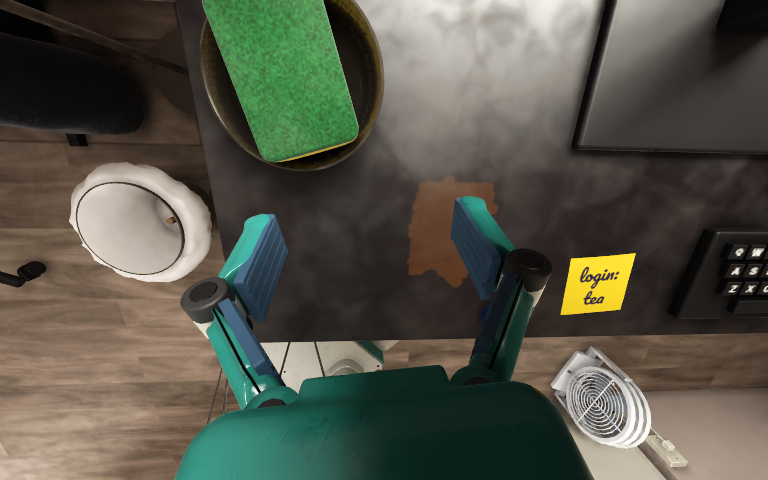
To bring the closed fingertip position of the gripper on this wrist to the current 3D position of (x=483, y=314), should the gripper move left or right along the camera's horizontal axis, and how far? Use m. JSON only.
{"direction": "right", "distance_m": 0.116}

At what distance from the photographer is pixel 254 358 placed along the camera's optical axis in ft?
0.243

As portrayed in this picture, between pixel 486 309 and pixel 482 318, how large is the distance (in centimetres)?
1.1

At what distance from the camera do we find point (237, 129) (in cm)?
19.6

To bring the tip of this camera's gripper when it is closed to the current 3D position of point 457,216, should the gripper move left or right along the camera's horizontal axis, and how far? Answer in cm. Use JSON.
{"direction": "right", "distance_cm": 4.3}

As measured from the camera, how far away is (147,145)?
933mm

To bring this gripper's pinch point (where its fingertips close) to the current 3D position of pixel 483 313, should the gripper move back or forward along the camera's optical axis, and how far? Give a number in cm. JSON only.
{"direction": "forward", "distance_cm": 16.4}

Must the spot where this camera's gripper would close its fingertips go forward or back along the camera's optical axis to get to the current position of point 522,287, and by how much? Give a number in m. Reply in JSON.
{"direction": "back", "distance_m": 0.046}

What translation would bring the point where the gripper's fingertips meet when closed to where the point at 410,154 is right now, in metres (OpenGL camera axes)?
(0.031, 0.071, -0.106)

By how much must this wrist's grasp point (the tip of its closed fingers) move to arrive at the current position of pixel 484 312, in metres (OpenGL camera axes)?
(0.117, -0.084, -0.163)

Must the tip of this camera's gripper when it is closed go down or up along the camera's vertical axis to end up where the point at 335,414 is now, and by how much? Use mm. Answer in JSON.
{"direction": "down", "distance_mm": 37}

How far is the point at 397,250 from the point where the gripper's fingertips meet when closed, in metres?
0.139

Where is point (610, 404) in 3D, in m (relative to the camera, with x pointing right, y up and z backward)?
(0.986, -0.716, -1.194)

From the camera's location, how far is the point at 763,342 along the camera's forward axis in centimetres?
141.3

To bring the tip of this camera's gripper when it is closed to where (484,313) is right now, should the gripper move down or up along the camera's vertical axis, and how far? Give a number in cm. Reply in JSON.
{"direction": "down", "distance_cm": 8.5}

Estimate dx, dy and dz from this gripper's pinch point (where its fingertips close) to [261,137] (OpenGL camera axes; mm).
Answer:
(-68, 59, -34)

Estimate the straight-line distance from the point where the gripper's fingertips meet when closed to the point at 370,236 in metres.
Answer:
0.130

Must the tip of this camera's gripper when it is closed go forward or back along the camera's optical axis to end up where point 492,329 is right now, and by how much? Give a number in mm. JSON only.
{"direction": "back", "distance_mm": 59}
